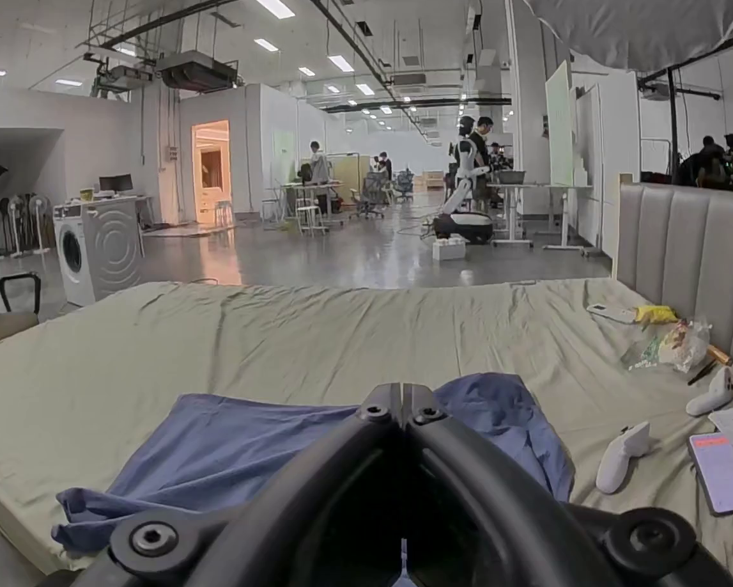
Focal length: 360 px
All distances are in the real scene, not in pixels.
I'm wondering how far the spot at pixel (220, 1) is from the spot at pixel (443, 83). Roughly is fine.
~500 cm

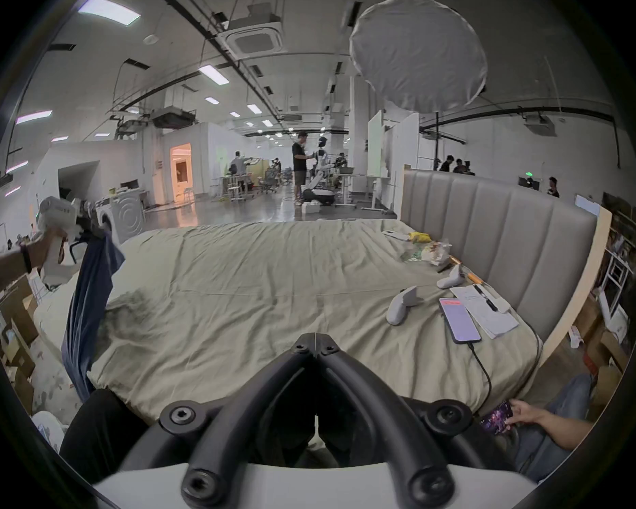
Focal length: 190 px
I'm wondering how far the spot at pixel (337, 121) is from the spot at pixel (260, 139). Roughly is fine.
~309 cm

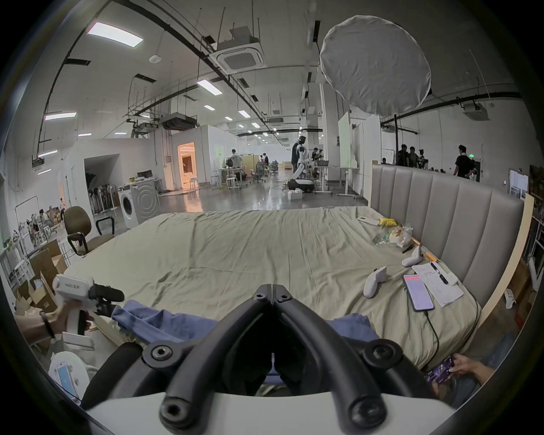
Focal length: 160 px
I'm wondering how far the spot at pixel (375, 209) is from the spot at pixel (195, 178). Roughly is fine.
~736 cm

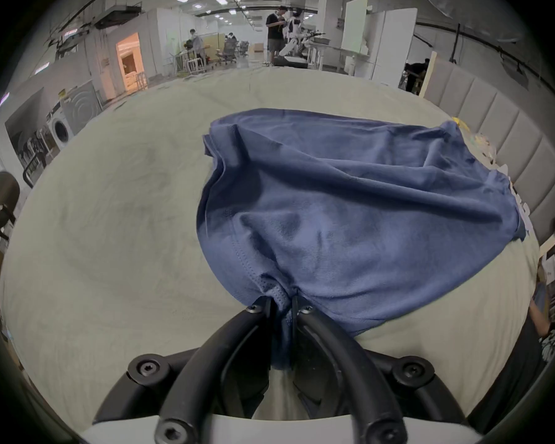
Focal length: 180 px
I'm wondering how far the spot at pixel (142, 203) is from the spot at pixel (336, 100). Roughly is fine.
~37 cm

